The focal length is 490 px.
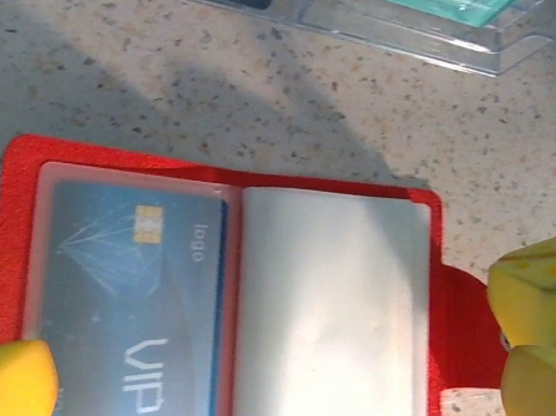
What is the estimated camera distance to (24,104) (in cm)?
14.7

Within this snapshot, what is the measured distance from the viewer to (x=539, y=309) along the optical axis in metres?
0.135

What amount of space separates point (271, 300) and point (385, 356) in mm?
51

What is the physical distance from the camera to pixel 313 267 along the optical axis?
168 mm

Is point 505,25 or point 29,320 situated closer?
point 29,320

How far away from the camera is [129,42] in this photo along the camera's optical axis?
160 millimetres

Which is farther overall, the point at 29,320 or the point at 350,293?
the point at 350,293

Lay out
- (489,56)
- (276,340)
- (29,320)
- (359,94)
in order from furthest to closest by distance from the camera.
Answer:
(489,56), (359,94), (276,340), (29,320)

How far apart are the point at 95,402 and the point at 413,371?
11.1cm

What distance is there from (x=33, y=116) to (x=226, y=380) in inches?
4.05

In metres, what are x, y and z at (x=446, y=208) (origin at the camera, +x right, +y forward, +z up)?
(0.069, 0.200, 0.000)

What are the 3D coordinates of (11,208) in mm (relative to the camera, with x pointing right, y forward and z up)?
(-78, 139, 0)

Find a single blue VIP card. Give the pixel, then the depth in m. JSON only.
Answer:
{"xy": [134, 318], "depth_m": 0.145}

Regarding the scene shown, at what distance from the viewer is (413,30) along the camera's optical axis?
19.9cm

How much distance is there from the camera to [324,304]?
169 millimetres

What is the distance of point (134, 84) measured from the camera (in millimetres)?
159

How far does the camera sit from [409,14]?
7.89 inches
